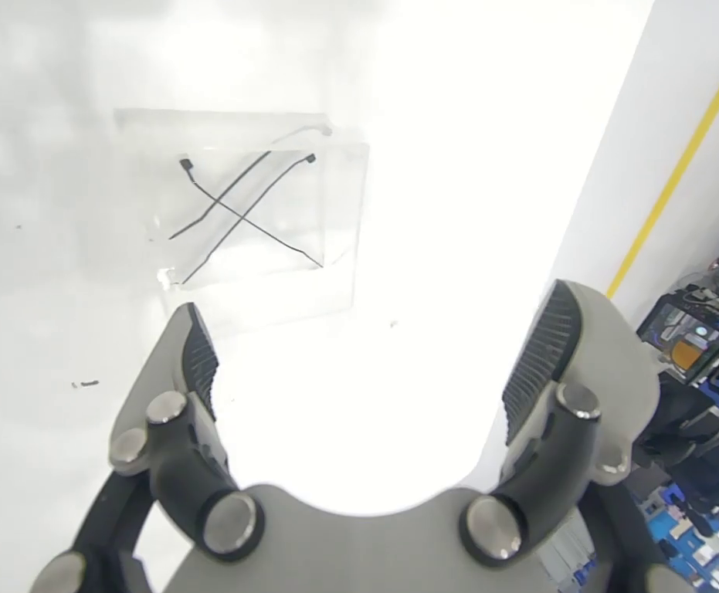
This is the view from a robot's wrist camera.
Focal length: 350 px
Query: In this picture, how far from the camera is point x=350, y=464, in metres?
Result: 0.412
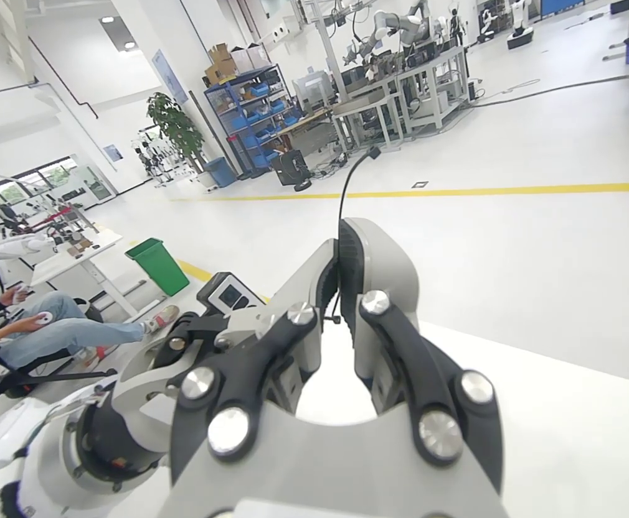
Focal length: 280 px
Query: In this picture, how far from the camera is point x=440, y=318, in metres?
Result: 1.242
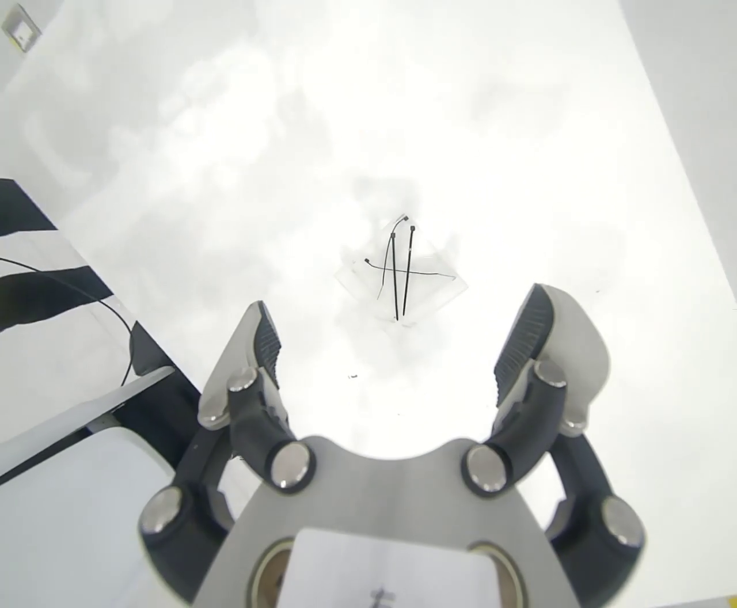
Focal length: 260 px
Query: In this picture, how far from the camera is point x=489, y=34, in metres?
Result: 0.215
